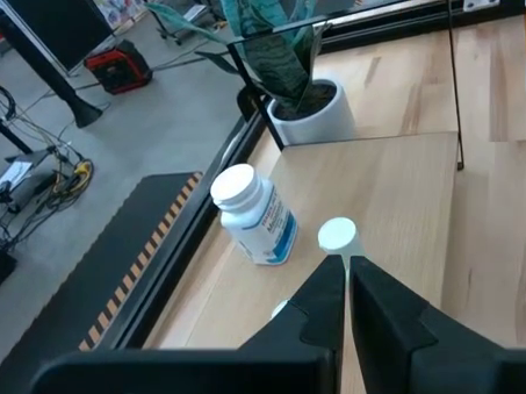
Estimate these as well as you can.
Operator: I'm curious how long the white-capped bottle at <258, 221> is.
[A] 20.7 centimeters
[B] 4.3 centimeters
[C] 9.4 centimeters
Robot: C
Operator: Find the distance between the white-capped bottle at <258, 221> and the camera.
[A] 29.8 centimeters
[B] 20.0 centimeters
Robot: A
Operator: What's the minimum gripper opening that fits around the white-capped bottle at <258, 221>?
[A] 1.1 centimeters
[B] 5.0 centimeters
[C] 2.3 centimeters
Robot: B
